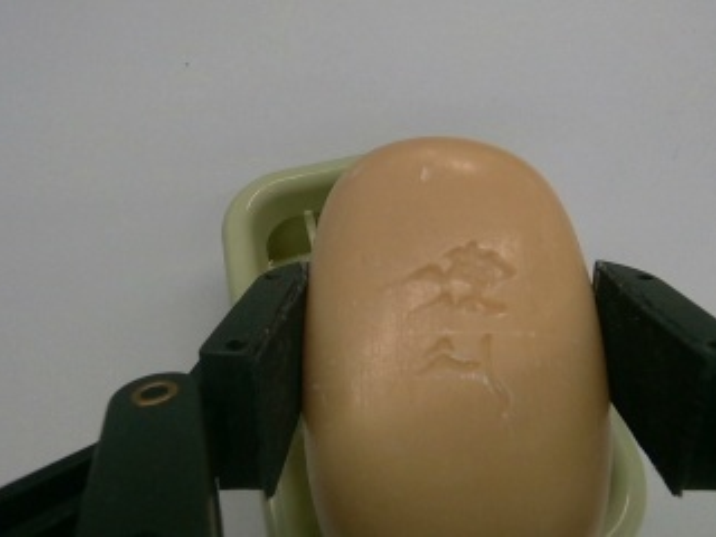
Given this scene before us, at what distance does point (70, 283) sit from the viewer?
171 millimetres

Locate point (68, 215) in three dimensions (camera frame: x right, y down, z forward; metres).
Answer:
(-0.104, -0.019, 0.184)

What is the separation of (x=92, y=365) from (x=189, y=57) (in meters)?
0.14

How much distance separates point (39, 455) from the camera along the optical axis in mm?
144

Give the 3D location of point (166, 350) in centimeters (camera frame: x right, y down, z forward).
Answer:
(-5.9, 2.6, 15.8)

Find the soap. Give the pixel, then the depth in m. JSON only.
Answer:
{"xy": [459, 336], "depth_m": 0.077}

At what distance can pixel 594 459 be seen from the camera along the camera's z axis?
75 millimetres

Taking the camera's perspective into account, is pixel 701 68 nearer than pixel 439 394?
No

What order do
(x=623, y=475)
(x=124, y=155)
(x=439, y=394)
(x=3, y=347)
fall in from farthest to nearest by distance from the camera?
(x=124, y=155), (x=3, y=347), (x=623, y=475), (x=439, y=394)

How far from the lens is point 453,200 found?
0.09 metres

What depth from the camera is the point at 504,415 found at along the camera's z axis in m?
0.07

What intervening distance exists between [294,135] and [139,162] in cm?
6.0

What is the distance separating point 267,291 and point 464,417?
0.131 feet

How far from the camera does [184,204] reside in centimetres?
18.5

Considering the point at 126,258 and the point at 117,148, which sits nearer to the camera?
the point at 126,258

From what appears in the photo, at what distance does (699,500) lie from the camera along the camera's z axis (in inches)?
4.94

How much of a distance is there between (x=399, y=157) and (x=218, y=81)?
0.491ft

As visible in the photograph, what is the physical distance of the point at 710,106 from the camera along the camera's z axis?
0.653 ft
